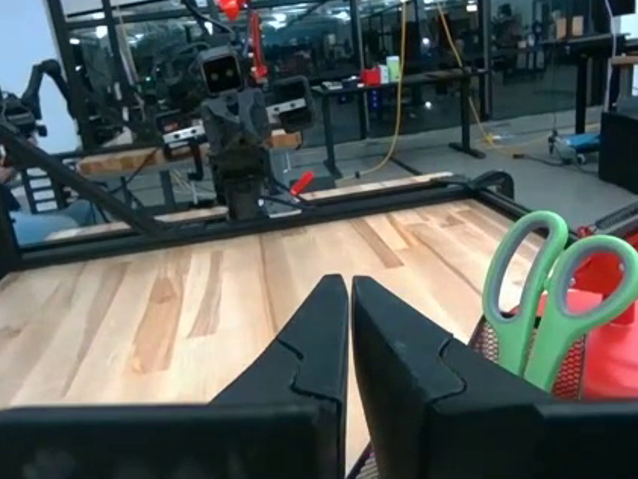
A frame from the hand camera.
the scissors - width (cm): 8
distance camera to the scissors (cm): 26
